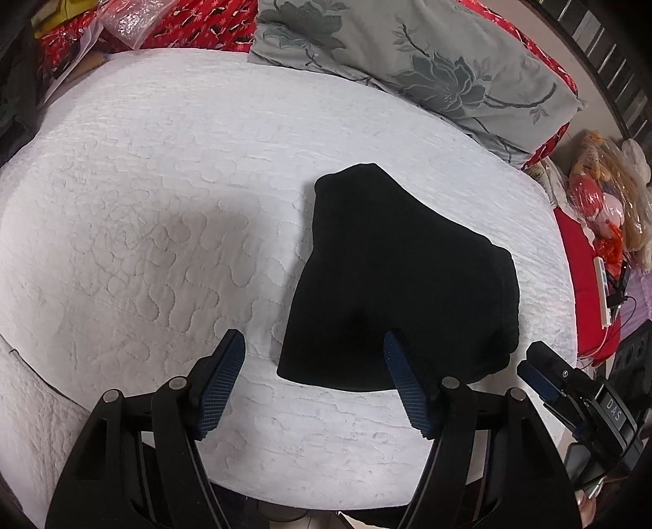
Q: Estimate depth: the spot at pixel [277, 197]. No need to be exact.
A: Approx. 20 cm.
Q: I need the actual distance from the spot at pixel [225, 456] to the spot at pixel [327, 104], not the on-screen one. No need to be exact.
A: Approx. 39 cm.
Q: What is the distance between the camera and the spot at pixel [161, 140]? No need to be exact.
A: Approx. 20 cm.
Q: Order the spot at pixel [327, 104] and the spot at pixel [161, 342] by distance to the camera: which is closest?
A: The spot at pixel [161, 342].
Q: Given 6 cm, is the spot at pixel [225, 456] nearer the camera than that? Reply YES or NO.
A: NO.
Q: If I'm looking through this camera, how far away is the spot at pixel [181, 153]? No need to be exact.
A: Approx. 20 cm.
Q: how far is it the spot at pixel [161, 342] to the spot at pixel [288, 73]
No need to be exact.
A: Approx. 41 cm.
